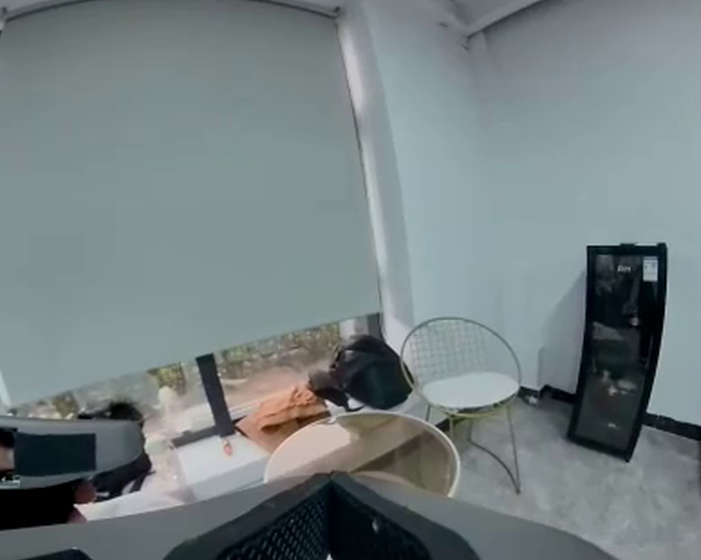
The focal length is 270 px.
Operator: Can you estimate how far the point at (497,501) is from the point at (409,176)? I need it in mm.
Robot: roughly 1511 millimeters
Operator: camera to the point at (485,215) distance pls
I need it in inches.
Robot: It's roughly 64.4 inches from the lens.
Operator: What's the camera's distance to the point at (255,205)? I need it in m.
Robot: 1.092 meters.
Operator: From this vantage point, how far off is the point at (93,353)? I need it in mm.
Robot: Looks like 713 millimeters.
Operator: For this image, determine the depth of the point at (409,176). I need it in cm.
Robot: About 127.4 centimeters from the camera.
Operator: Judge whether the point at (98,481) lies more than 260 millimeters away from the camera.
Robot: Yes.
